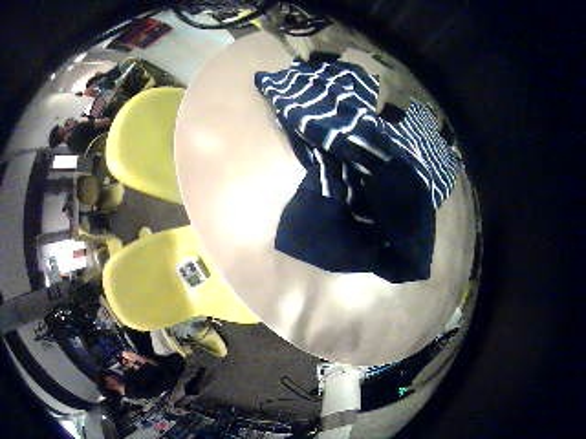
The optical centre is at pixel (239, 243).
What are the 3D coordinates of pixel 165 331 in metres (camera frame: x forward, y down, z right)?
(0.977, 0.778, -0.634)

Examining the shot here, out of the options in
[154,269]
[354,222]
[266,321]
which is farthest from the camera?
[154,269]

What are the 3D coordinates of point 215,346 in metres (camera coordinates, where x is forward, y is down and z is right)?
(1.158, 1.038, -0.232)

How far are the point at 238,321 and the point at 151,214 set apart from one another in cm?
154.4

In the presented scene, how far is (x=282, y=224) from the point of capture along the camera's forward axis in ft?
0.523

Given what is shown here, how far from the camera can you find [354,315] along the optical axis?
139 millimetres

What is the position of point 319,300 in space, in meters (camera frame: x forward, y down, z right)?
(0.159, 0.078, 0.109)

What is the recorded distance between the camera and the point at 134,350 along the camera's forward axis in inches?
29.97

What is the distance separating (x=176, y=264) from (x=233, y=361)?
4.610 feet

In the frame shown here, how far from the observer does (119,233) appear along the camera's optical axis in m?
1.950

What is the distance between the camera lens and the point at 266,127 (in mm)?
149

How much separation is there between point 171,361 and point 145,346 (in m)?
0.312

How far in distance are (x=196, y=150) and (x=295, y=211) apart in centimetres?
18.8

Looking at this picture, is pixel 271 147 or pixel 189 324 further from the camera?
pixel 189 324

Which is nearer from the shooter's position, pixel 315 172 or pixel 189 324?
pixel 315 172

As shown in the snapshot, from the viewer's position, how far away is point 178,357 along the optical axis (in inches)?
33.52

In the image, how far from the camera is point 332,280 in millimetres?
149

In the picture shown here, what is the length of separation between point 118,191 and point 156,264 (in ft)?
7.032

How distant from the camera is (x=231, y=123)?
16.6 centimetres

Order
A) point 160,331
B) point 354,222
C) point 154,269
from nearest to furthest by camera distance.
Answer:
1. point 354,222
2. point 154,269
3. point 160,331

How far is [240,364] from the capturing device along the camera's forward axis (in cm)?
123.6

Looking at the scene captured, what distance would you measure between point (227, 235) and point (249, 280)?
75 mm
